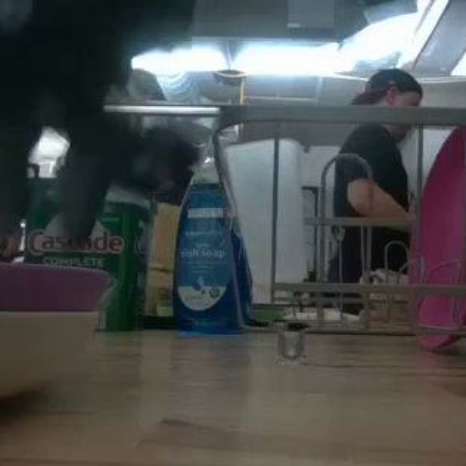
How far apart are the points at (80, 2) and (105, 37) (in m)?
0.023
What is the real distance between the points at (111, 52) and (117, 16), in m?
0.028
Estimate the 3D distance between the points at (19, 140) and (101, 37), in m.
0.069
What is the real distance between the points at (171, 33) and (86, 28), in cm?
4.2
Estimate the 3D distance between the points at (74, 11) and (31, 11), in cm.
2.1
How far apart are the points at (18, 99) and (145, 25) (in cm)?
6.8
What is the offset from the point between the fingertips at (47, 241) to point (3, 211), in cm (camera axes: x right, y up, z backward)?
-1.5, 1.2, 0.9
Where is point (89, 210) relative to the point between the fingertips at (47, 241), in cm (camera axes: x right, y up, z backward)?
1.3, 1.6, -1.5
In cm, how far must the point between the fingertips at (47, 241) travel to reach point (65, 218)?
2.6
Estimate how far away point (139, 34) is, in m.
0.234
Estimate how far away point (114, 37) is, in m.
0.237
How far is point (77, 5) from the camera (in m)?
0.218
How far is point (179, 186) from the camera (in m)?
0.318
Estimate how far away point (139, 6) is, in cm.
21.5
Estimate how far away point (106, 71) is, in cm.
25.6
